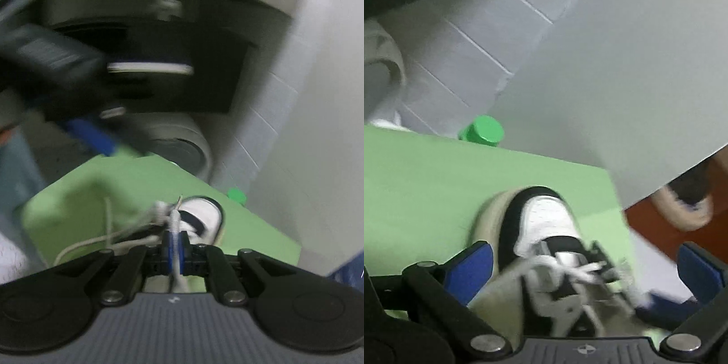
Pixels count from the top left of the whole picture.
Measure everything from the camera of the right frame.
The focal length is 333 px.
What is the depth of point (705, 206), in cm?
136.2
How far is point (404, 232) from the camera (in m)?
0.258
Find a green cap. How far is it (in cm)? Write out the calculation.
Pixel: (481, 129)
Edges: (466, 126), (504, 134)
Apparent size = √((504 - 466)² + (134 - 126)²) = 39 px
Real size ≈ 5.5 cm
Distance from the camera = focal length × real size / apparent size = 333 × 5.5 / 39 = 47.0 cm
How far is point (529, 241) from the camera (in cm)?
25.9
